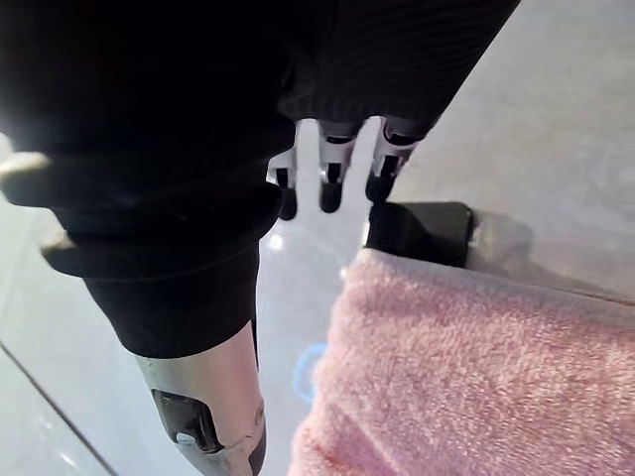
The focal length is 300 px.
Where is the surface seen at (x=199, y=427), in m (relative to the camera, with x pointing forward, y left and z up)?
(0.082, 0.030, -0.048)

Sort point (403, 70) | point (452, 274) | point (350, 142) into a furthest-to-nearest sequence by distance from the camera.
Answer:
point (452, 274) > point (350, 142) > point (403, 70)

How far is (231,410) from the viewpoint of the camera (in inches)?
3.31

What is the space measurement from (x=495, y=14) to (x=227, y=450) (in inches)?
5.03

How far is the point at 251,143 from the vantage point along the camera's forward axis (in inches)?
1.98

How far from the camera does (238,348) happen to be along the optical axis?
0.079m

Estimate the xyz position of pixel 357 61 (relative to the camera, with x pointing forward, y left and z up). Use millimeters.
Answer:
(64, -10, 40)

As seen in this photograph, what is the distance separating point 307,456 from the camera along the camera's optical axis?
6.58 inches

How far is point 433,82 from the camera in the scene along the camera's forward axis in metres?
0.074

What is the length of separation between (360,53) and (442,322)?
0.132 metres

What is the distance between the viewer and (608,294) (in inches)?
5.78

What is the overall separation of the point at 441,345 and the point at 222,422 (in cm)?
11.7

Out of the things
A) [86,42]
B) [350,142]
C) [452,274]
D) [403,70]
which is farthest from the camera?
[452,274]

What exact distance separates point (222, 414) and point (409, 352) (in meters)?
0.100

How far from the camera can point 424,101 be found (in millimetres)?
81

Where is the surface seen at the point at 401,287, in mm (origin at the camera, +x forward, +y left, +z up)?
(163, -48, -20)

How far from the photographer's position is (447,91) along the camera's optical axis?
80 millimetres

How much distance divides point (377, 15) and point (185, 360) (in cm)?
8.2

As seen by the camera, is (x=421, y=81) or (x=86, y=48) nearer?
(x=86, y=48)

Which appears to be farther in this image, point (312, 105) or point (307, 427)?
point (307, 427)

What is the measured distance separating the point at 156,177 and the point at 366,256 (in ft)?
0.473

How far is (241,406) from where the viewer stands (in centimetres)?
8.6

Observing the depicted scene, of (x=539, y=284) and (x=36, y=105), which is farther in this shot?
(x=539, y=284)
